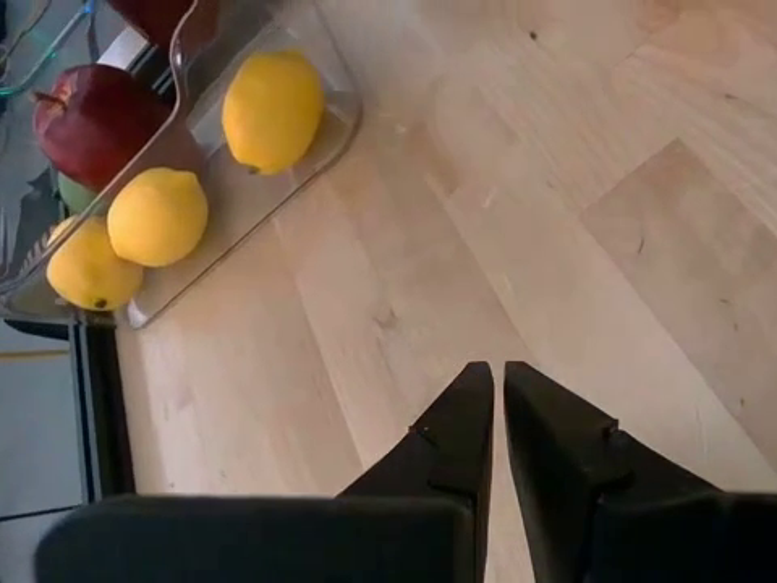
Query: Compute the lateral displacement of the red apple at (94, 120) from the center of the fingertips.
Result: Left by 21.9 centimeters.
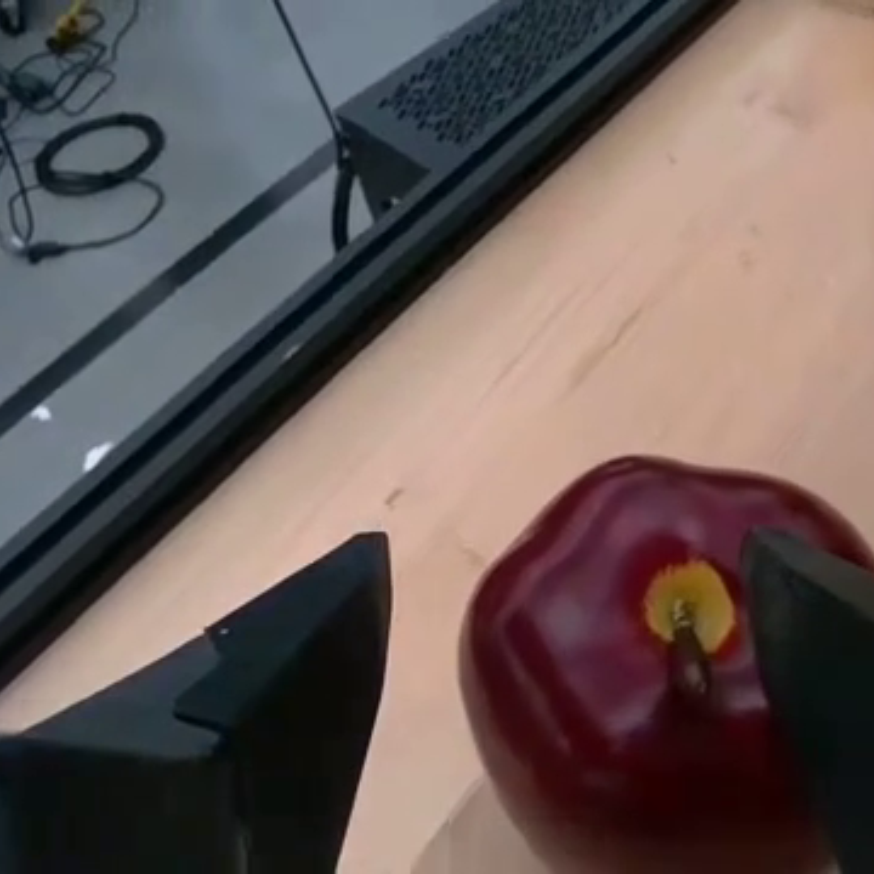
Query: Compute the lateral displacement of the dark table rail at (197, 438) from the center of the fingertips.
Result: Left by 9.1 centimeters.
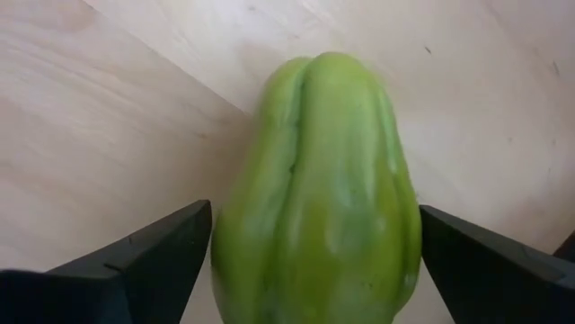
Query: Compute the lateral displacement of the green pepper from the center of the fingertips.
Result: Left by 0.3 centimeters.
